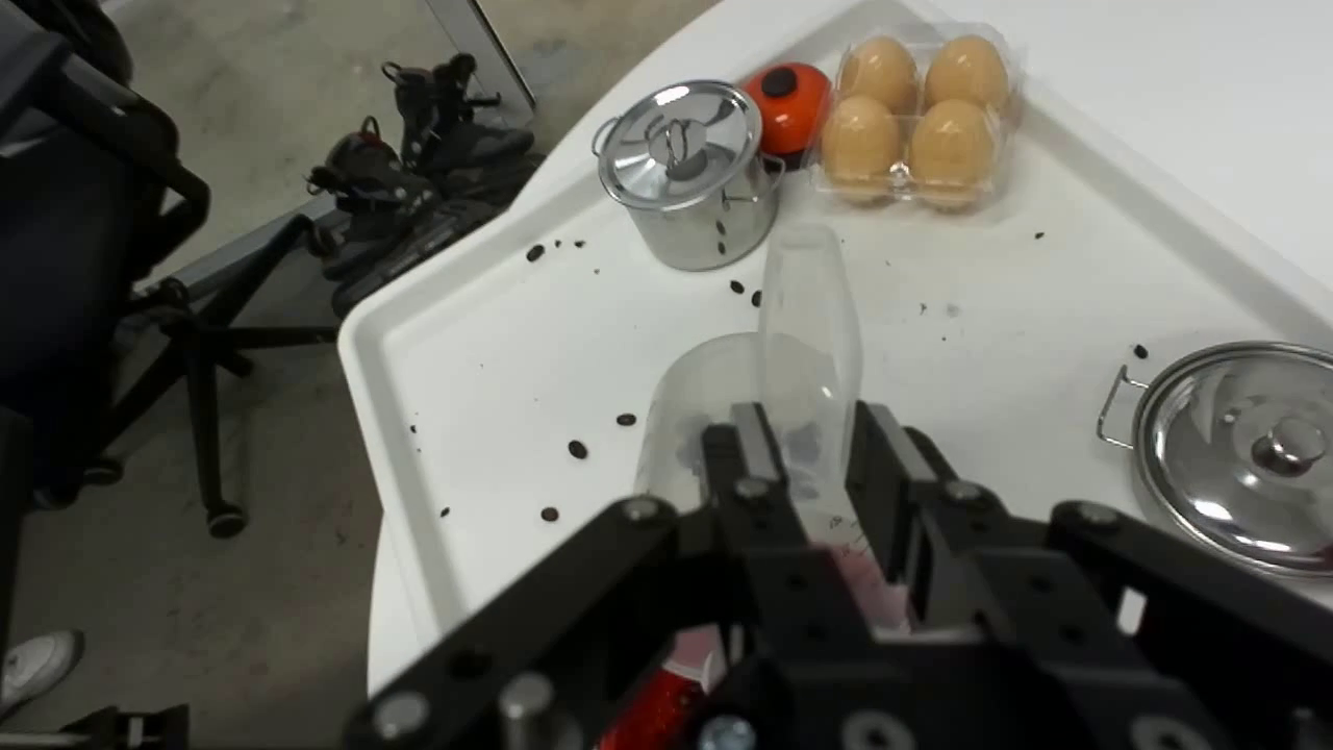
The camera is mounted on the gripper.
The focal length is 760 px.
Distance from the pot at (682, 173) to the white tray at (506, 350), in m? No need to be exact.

roughly 0.17 metres

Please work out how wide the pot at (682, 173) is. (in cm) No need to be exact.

roughly 8 centimetres

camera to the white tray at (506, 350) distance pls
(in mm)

roughly 498 millimetres

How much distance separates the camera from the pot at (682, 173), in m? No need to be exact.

roughly 0.42 metres

